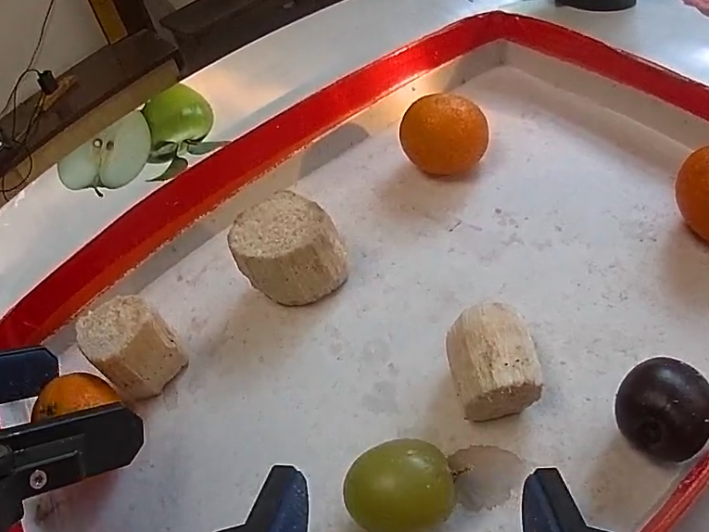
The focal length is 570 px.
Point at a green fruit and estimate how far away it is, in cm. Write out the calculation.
Pixel: (398, 484)
Edge pixels: (345, 504), (451, 477)
Apparent span = √((451 − 345)² + (504 − 477)²) = 109 px
Real span ≈ 2.7 cm
Depth = focal length × real span / apparent span = 570 × 2.7 / 109 = 14.1 cm
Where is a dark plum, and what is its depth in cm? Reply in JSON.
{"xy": [665, 400], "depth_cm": 13.3}
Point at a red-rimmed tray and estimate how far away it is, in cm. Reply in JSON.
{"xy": [593, 129], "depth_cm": 23.0}
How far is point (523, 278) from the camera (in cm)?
18.9
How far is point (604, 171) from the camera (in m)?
0.213
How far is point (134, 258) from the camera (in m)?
0.213
